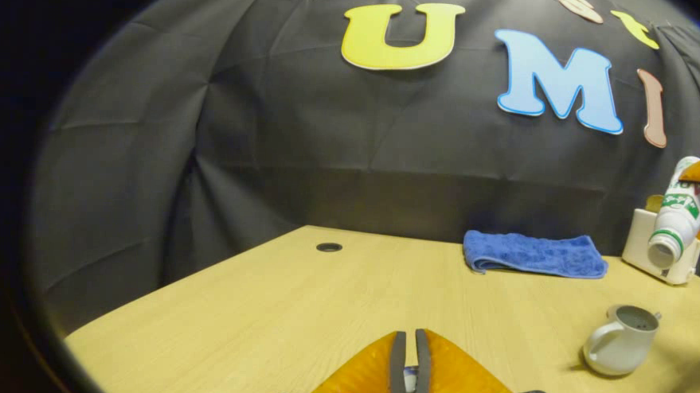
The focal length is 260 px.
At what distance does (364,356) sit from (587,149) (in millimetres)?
727

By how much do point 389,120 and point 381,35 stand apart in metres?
0.31

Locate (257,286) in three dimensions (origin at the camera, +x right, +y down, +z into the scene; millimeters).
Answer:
(-152, 153, 356)

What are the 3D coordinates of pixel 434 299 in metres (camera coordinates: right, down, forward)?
(0.120, 0.173, 0.328)

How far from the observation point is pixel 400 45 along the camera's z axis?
0.57 metres

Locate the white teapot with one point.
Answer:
(620, 339)

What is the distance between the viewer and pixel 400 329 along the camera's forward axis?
25.5 cm

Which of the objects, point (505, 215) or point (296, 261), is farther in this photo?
point (505, 215)

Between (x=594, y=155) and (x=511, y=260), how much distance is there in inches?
16.52

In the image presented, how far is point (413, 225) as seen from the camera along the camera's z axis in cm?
64.2

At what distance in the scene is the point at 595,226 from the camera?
1.434ft

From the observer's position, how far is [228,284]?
355mm

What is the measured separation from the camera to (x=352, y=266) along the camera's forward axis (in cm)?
46.0

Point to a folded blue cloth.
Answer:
(533, 254)

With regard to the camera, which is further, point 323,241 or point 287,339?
point 323,241

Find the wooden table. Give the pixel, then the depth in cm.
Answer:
[254,313], 28.1 cm

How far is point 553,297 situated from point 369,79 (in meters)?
0.70

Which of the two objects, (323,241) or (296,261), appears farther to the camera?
(323,241)

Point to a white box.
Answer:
(639, 250)

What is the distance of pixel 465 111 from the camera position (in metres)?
0.55

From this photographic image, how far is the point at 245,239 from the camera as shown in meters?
0.75
